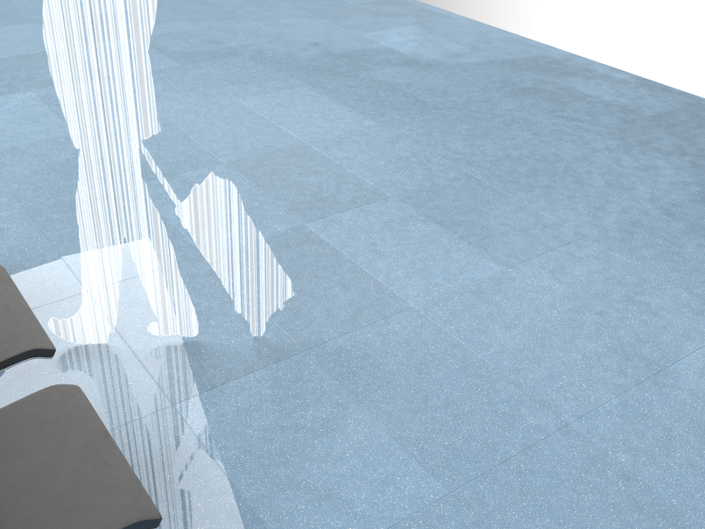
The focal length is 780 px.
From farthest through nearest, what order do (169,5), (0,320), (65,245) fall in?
(169,5), (65,245), (0,320)

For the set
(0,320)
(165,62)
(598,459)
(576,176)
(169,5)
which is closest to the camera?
(0,320)

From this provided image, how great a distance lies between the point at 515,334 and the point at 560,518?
82 centimetres

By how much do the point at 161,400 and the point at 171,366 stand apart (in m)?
0.17

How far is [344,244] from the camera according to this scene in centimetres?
328

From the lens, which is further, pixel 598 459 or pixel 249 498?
pixel 598 459

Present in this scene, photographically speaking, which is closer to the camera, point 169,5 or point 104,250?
point 104,250

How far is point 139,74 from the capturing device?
2165mm

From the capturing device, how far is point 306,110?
14.9ft

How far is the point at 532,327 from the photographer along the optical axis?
285 cm

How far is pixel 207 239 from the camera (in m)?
2.48

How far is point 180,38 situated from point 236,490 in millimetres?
4273

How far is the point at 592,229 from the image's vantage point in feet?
11.5

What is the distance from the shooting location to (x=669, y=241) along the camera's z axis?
344cm

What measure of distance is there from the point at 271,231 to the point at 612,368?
4.86ft

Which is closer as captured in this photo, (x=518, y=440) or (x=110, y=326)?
(x=518, y=440)

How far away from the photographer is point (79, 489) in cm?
159

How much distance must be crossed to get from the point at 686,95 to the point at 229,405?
13.0 feet

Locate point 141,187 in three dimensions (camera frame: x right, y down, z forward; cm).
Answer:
(-65, -23, 235)

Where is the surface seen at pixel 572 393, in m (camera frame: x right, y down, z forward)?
(0.71, 0.42, 2.56)

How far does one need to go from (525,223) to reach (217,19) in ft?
11.9

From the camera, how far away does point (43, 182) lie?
11.9 ft

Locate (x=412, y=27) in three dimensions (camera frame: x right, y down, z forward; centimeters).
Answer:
(47, -185, 613)
